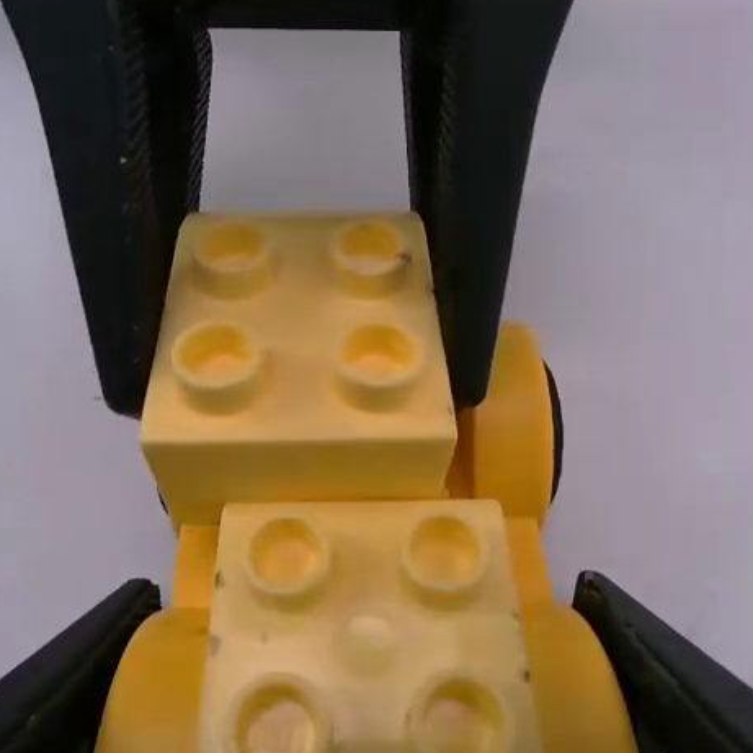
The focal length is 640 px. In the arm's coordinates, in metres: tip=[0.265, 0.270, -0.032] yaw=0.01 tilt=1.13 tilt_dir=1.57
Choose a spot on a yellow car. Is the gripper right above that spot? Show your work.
Yellow car: at (155, 690)
Going straight down, the gripper lands at: (362, 613)
Gap right in the picture ≈ -0.021 m
Gap up in the picture ≈ -0.016 m
Picture right, in the arm's axes = (cos(yaw), sin(yaw)) = (cos(0.01), sin(0.01)) = (1.000, 0.010)
Picture up, in the arm's axes = (-sin(yaw), cos(yaw)) = (-0.010, 1.000)
Move = gap right × picture right + gap up × picture up = -0.021 × (1.000, 0.010) + (-0.016) × (-0.010, 1.000) = (-0.021, -0.016) m
Goal = tip + move = (0.265, 0.270) + (-0.021, -0.016) = (0.244, 0.254) m
Distance to move = √((-0.021)² + (-0.016)²) = 0.026 m
Lined up (within 0.02 m)? 0.026 ≥ 0.02, so no
